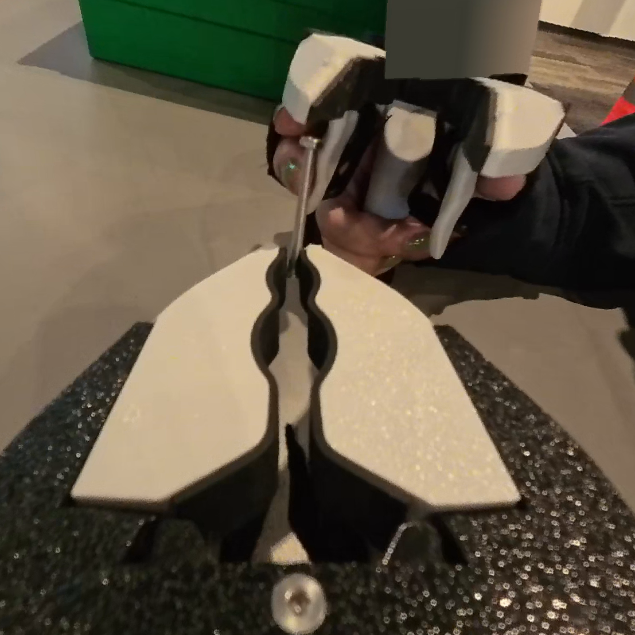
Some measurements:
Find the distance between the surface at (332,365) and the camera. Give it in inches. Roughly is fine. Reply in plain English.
Roughly 3 inches from the viewpoint.
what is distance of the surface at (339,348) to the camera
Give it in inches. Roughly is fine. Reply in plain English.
Its depth is about 4 inches.
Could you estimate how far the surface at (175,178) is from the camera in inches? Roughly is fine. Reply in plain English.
The camera is 11 inches from the surface at (175,178).
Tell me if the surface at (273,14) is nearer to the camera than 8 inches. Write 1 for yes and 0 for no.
0
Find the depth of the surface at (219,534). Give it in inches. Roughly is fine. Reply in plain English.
I'd estimate 3 inches.
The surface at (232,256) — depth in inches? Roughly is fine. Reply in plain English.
Somewhere near 10 inches.
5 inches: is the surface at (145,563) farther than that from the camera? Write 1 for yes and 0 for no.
0
